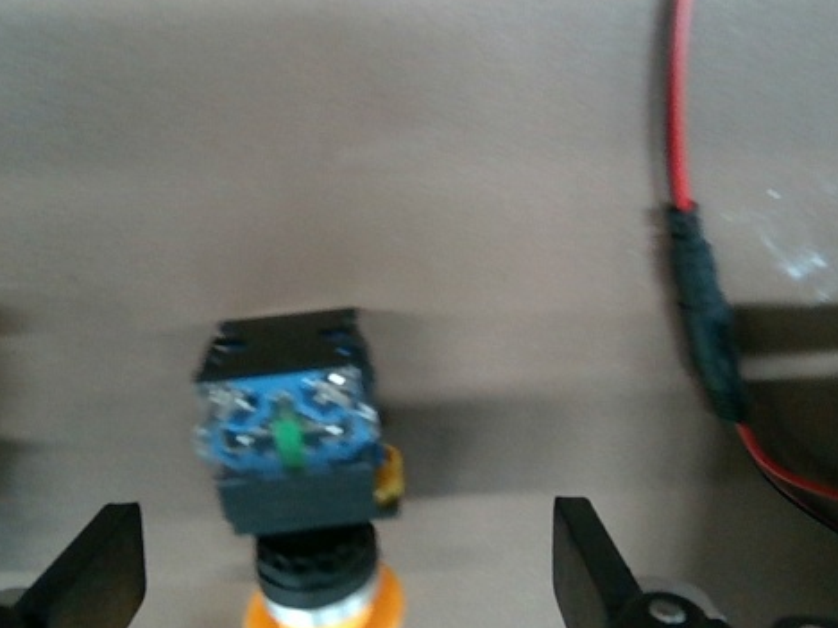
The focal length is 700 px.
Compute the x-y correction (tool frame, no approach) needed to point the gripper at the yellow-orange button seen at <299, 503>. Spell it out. One centimetre to the left and one centimetre up
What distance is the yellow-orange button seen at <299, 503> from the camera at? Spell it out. Fifteen centimetres
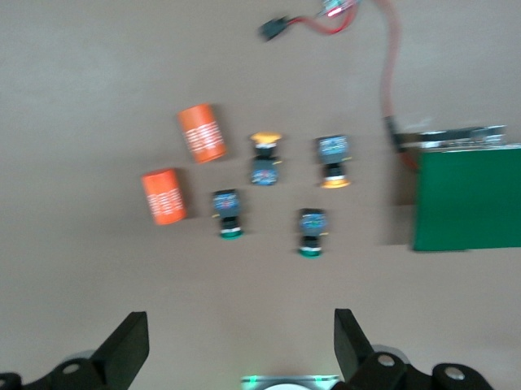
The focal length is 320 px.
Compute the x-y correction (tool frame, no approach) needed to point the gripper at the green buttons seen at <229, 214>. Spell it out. Four centimetres to the left and one centimetre up
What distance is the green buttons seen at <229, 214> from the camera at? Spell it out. Fifty centimetres
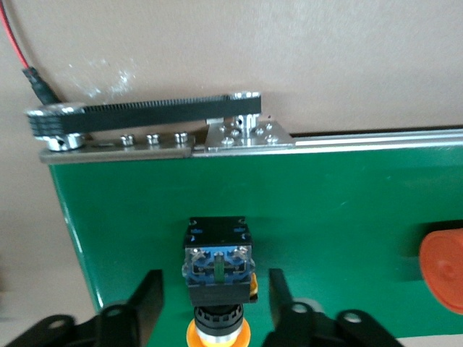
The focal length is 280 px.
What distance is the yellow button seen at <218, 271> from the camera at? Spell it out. Fourteen centimetres
